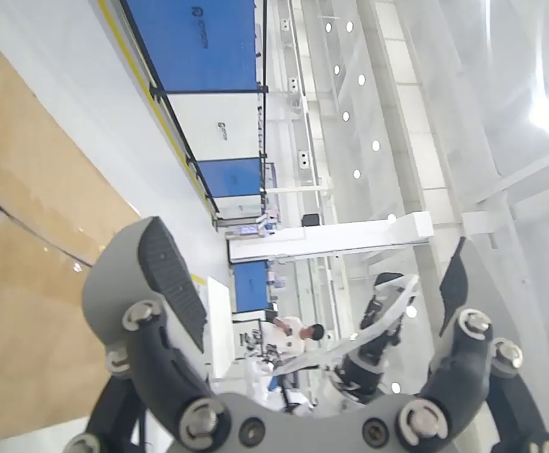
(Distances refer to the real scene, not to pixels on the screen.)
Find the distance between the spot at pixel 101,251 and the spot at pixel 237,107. Straight line: 339.5 centimeters.
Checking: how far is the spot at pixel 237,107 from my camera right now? The camera is 339.1 centimeters from the spot at pixel 237,107.
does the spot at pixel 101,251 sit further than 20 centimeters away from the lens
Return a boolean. true
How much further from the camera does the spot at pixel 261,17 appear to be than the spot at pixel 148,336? Something like 229.1 centimeters.
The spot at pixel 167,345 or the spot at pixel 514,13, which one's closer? The spot at pixel 167,345, it seems.
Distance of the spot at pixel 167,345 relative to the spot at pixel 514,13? I'd say 611.9 centimeters.
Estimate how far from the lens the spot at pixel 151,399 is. It's 7.2 centimeters away.
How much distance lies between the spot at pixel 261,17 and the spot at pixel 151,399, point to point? Around 289.1 centimeters, point to point.
